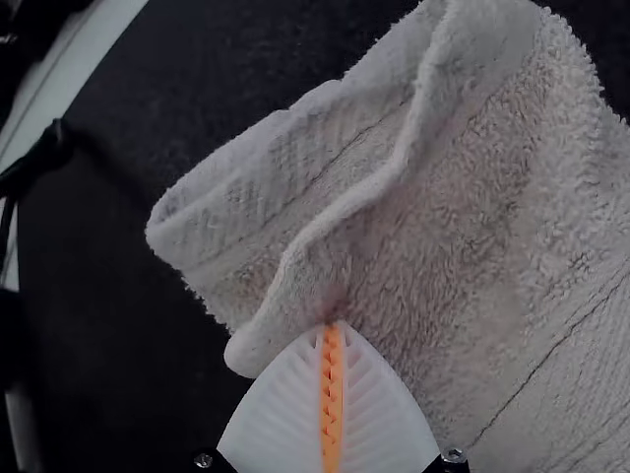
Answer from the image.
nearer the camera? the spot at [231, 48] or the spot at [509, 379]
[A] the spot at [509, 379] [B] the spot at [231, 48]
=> A
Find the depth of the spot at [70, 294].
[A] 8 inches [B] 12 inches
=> B
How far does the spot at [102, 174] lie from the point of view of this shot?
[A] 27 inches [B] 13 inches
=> B
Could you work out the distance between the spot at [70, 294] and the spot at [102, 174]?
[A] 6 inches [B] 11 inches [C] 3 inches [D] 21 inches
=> C
